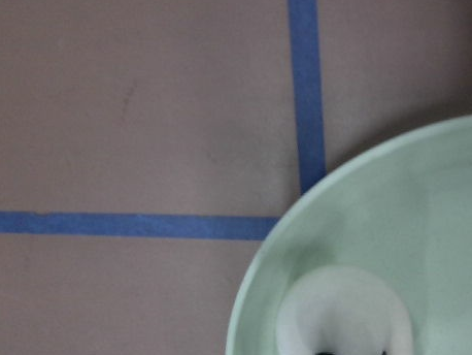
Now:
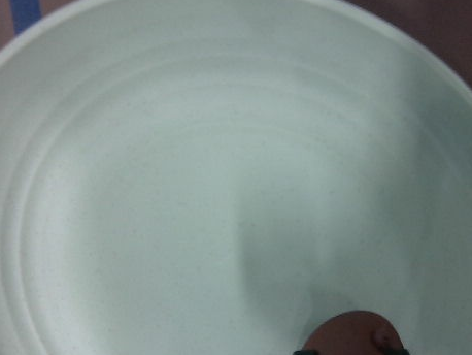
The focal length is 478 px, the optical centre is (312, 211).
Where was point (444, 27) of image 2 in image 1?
out of view
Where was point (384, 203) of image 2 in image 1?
out of view
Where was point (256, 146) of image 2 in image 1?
out of view
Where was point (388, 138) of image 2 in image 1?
out of view
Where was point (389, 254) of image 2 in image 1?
out of view
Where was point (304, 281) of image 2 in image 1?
out of view
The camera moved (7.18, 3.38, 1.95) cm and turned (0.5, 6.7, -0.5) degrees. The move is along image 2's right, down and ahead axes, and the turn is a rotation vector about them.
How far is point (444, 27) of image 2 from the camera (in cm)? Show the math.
In image 1: out of view, so can't triangulate
Estimated depth ≈ 14.7 cm
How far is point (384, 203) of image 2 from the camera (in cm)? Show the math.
In image 1: out of view, so can't triangulate
Estimated depth ≈ 15.8 cm
